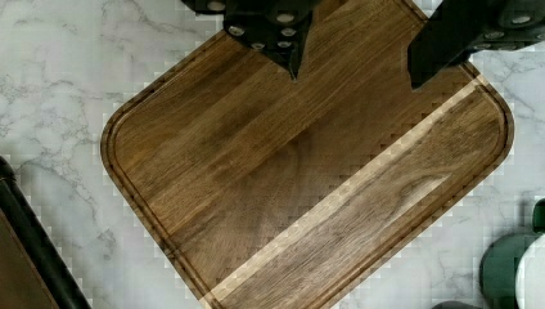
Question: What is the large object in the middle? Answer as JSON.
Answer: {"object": "cutting board"}

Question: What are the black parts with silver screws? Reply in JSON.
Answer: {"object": "gripper fingers"}

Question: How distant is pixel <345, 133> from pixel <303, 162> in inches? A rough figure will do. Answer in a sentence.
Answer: The distance is about 2 in.

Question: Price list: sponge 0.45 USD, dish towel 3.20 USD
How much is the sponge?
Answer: 0.45 USD

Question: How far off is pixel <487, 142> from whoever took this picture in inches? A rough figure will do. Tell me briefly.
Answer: Around 17 in.

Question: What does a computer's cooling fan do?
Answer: It moves air through the computer to keep its parts from overheating.

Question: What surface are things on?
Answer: They are on a white and grey marble-look surface.

